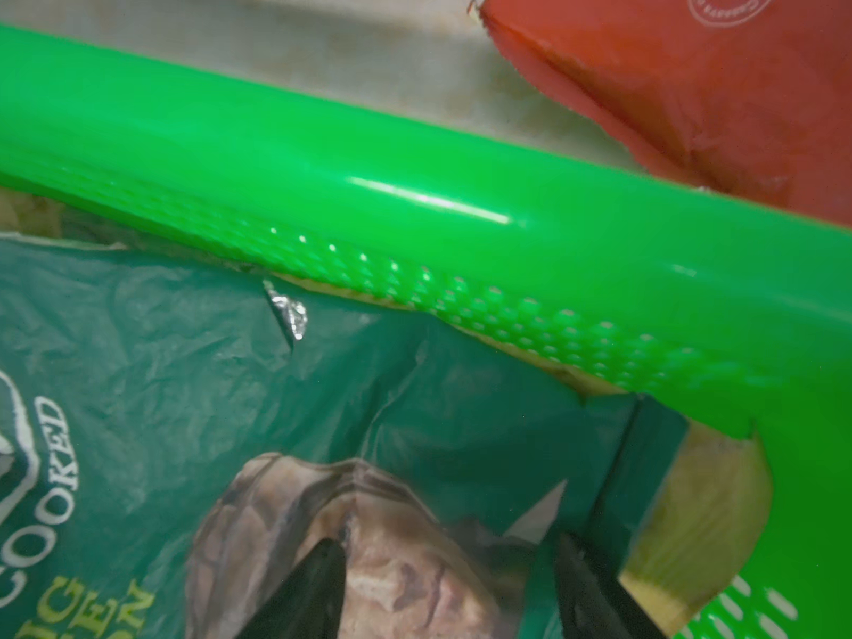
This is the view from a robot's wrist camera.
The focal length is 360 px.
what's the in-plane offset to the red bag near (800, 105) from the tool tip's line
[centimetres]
10 centimetres to the right; 10 centimetres up
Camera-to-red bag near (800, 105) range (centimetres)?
11 centimetres
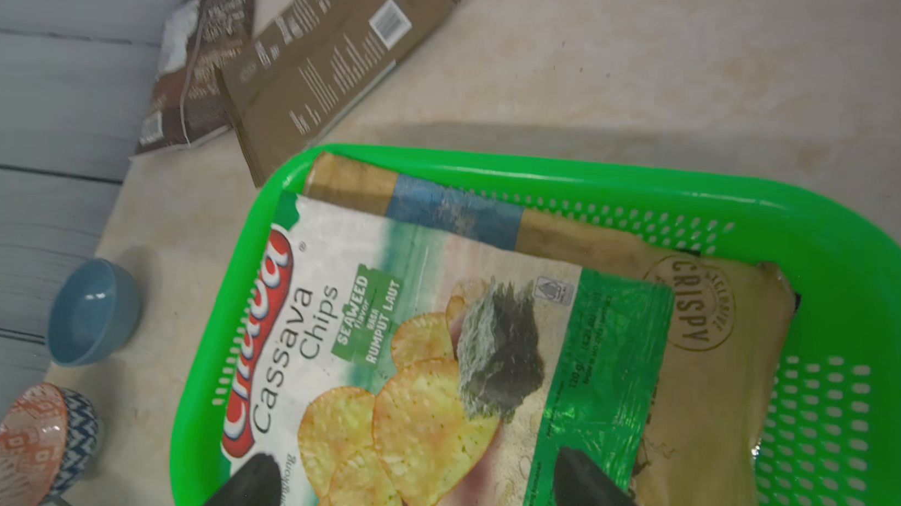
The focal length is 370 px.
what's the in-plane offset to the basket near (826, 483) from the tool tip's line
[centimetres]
18 centimetres to the right; 7 centimetres down
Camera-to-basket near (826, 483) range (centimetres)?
16 centimetres
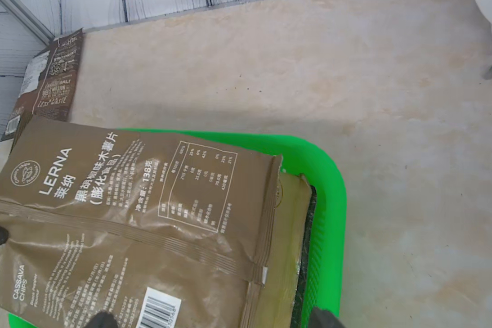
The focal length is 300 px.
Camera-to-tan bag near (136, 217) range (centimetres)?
25 centimetres
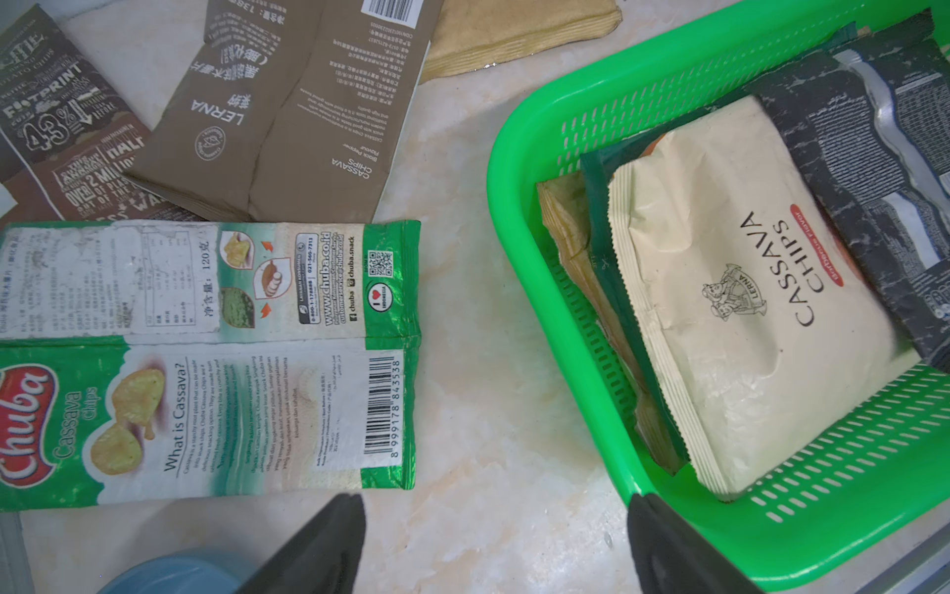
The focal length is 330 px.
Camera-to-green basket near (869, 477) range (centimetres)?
17 centimetres
